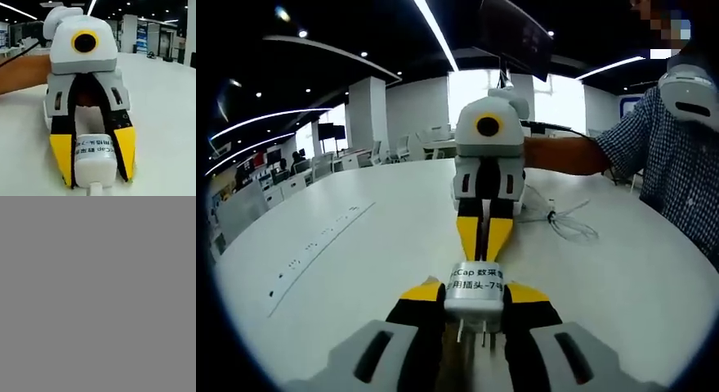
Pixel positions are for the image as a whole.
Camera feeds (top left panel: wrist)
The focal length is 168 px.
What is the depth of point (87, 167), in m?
0.132
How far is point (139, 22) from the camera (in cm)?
540.4
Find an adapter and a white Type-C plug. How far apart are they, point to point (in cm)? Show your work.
Adapter: pixel (94, 159), depth ≈ 13.2 cm
White Type-C plug: pixel (95, 193), depth ≈ 12.9 cm
Difference across the image ≈ 2.9 cm
Depth difference = 13.2 − 12.9 = 0.3 cm
Total distance = √(difference across the image² + depth difference²) = √(2.9² + 0.3²) = 2.9 cm
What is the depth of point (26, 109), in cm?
29.8
